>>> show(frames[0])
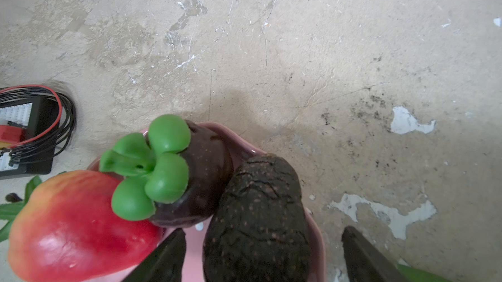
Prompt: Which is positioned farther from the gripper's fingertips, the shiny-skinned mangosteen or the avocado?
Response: The shiny-skinned mangosteen

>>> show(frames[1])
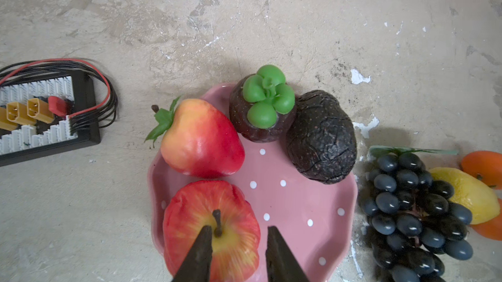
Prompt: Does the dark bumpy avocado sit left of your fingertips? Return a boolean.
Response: False

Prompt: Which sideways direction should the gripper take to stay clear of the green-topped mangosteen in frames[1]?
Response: Left

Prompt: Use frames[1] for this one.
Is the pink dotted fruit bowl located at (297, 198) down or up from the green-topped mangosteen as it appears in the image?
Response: Down

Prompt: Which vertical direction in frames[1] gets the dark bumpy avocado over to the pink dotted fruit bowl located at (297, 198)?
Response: Down

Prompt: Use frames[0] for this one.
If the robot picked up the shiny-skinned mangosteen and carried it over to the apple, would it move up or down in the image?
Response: Down

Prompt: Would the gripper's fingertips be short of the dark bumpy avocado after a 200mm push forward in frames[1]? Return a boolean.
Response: False

